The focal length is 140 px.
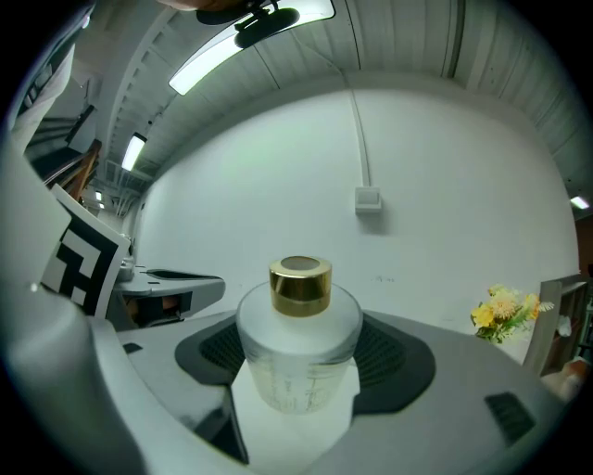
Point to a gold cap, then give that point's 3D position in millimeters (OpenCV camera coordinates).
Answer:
(300,283), at (1, 19, 60)

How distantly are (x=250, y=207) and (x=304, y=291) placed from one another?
2.179ft

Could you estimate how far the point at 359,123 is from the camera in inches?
20.44

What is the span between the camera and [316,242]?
1.672ft

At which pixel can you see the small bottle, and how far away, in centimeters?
(298, 357), 5.2 centimeters

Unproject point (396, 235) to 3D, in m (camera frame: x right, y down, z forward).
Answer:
(0.328, -0.015, 0.414)

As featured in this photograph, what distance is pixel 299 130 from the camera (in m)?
0.633

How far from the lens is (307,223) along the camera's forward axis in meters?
0.535

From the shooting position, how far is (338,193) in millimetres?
509

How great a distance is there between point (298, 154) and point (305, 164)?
0.079 metres

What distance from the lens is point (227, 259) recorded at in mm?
657

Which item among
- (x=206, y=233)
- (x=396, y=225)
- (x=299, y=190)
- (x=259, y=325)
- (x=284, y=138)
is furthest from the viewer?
(x=206, y=233)

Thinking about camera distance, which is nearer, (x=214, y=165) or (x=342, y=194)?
(x=342, y=194)

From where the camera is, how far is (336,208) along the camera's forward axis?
502mm

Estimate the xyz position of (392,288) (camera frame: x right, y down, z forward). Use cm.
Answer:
(30.6, 15.7, 39.2)

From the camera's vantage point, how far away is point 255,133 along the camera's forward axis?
2.508 ft

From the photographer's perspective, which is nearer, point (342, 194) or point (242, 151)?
point (342, 194)

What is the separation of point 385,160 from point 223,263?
0.876m

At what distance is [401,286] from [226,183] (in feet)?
3.274
